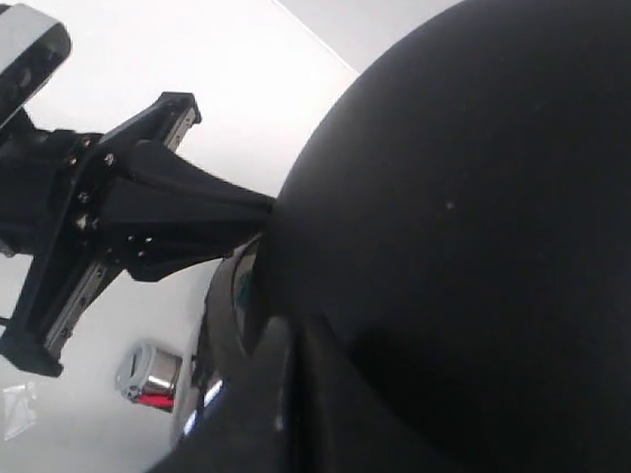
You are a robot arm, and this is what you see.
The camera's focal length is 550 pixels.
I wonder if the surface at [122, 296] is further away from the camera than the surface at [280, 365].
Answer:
yes
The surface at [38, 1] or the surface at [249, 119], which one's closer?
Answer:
the surface at [38, 1]
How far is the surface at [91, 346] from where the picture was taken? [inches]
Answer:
roughly 42.3 in
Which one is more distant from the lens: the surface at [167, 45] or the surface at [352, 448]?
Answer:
the surface at [167, 45]
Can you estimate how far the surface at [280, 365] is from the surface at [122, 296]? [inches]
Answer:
roughly 41.8 in
